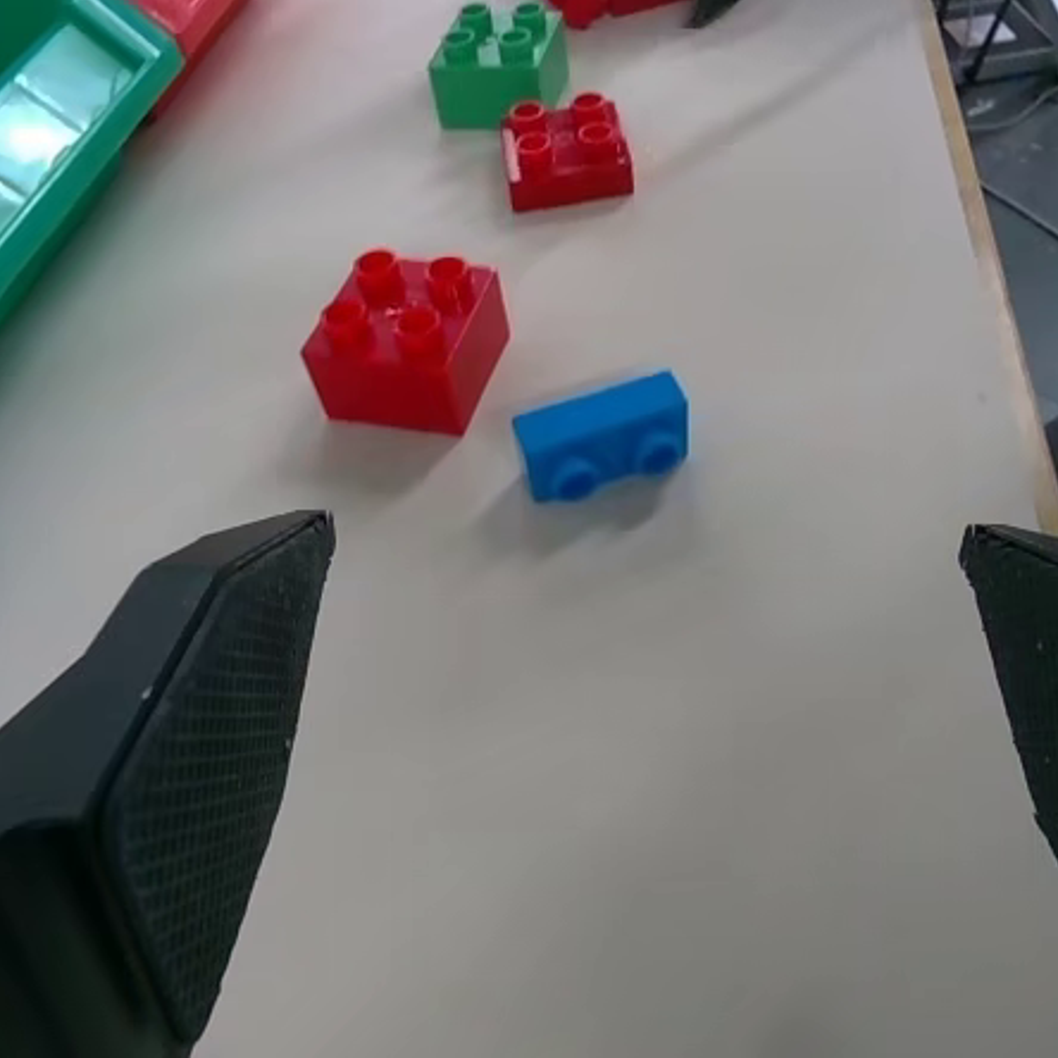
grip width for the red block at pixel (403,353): 0.039 metres
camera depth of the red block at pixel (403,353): 0.185 metres
